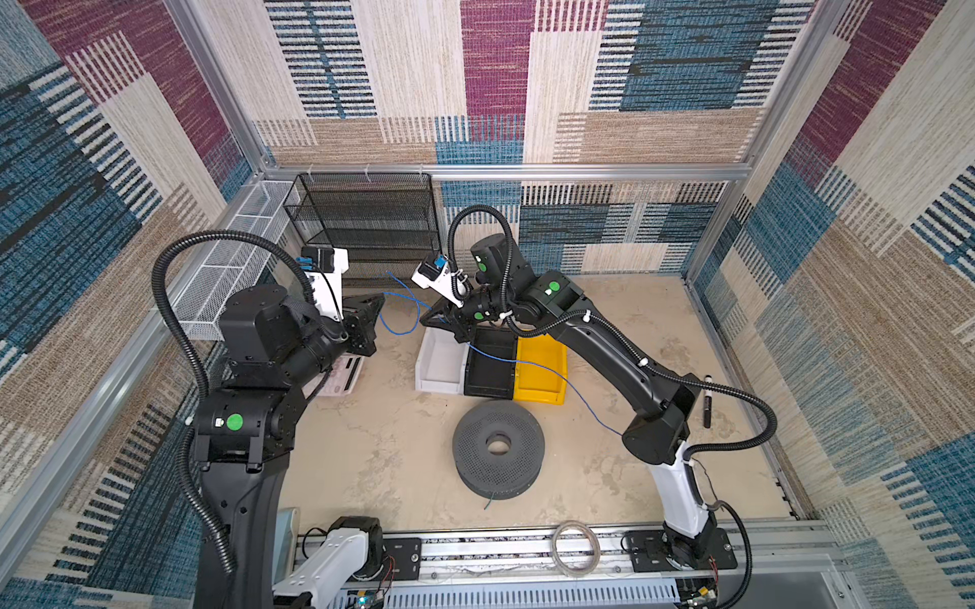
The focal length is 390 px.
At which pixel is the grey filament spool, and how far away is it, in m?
(486, 474), 0.784 m
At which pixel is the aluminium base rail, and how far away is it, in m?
(566, 570), 0.712 m
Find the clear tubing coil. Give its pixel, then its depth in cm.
(568, 572), 70.8 cm
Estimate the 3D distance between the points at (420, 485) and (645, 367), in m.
0.57
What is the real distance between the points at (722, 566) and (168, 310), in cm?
97.1
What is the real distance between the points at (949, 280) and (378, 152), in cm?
107.8
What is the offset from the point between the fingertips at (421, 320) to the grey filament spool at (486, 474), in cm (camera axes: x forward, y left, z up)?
8.6, -11.5, -31.4
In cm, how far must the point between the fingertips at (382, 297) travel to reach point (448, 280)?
10.4
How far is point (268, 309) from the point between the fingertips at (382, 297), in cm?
21.3
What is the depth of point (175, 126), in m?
0.70
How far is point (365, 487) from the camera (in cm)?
83.1
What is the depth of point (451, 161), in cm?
97.4
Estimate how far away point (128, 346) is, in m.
0.59
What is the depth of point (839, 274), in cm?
73.8
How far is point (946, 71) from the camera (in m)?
0.56
